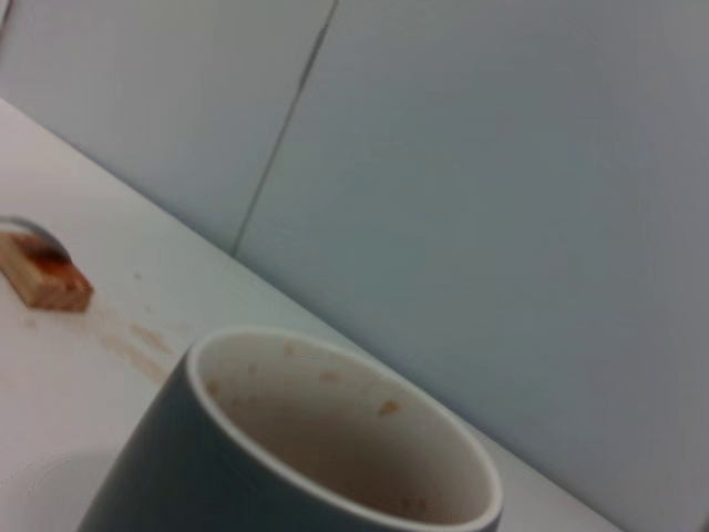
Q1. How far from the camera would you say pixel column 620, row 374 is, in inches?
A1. Approximately 17.1 in

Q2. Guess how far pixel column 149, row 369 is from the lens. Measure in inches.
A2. Approximately 12.9 in

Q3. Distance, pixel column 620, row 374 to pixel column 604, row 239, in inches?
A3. Approximately 3.4 in

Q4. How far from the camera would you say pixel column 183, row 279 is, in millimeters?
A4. Approximately 473 mm

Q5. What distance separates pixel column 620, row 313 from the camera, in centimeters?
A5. Approximately 43.3 cm

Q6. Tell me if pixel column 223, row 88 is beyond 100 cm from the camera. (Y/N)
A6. N

